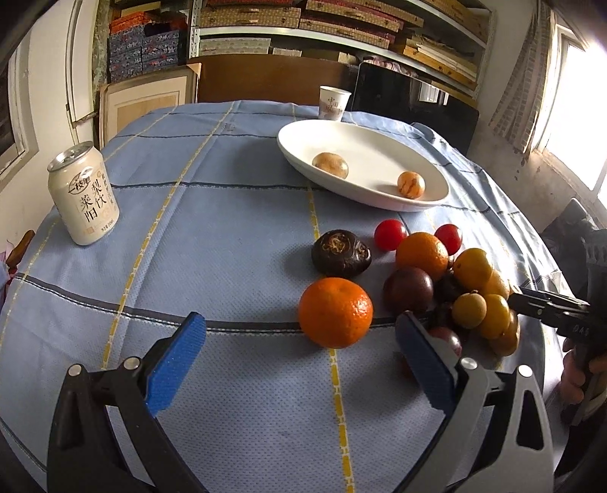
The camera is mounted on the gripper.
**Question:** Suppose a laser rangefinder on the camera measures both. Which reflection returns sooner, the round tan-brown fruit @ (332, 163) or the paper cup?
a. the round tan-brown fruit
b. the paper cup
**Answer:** a

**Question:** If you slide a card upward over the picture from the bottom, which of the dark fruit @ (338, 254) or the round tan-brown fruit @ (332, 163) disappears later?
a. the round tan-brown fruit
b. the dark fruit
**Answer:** a

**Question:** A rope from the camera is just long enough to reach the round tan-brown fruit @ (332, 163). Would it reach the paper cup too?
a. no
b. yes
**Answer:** a

